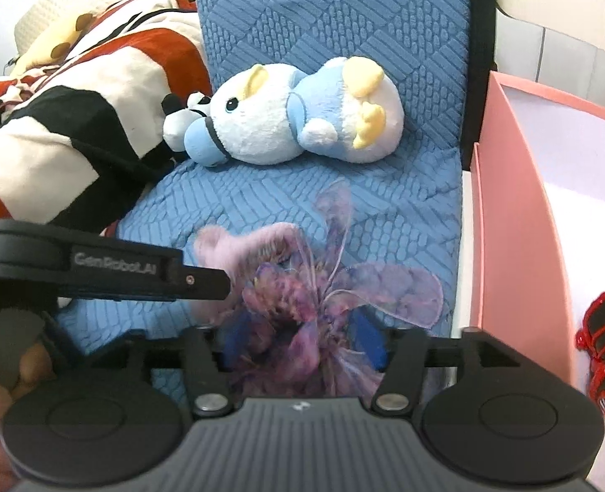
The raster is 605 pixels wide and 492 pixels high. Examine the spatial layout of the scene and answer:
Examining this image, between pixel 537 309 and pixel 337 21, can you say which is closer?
pixel 537 309

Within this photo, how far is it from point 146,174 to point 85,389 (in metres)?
0.363

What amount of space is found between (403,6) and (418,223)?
0.236m

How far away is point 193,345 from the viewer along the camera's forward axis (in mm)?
83

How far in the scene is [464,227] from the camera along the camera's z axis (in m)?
0.261

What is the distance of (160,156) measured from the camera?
38.4 centimetres

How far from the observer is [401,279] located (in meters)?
0.214

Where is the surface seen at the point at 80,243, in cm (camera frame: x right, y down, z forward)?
(-6.7, -0.1, 7.6)

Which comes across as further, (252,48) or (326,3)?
(252,48)

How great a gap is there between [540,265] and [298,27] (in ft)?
1.182

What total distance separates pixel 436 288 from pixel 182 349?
18.7 centimetres

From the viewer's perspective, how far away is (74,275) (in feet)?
0.242

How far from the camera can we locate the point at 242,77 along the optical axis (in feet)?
0.952

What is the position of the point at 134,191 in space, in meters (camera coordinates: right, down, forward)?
(-0.216, -0.070, 0.350)

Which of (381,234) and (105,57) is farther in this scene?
(105,57)

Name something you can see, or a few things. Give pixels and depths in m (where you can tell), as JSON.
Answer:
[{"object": "pouch", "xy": [298, 307]}, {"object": "pink box", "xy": [514, 232], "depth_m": 0.140}]

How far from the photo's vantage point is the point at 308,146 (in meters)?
0.300

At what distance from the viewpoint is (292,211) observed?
0.298 meters
